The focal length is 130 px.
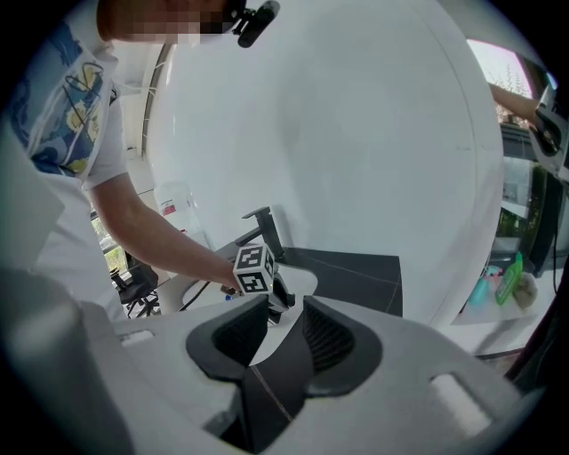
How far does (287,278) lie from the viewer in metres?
0.42

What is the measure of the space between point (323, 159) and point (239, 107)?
39.0 centimetres

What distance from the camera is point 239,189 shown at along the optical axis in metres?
0.56

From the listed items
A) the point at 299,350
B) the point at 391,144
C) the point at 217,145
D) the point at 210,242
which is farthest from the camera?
the point at 210,242

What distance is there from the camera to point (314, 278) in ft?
1.17

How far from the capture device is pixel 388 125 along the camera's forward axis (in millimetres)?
212

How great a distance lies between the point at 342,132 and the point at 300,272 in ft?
1.31

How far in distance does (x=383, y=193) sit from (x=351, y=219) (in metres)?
0.11

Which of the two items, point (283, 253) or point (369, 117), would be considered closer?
point (369, 117)

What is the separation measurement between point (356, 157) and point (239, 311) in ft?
1.21

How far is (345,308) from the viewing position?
0.255 feet

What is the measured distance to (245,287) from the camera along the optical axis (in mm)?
249

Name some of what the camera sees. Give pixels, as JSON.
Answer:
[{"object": "green bottle", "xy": [511, 277]}]

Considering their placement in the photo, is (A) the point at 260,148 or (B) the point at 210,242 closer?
(A) the point at 260,148

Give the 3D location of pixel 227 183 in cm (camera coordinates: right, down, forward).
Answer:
(-27.8, -21.2, 59.7)

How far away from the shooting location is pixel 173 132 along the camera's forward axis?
76.1 cm

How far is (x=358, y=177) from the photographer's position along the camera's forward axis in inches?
11.78

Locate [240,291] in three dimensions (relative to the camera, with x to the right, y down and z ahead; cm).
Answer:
(-10.3, 14.7, 28.3)
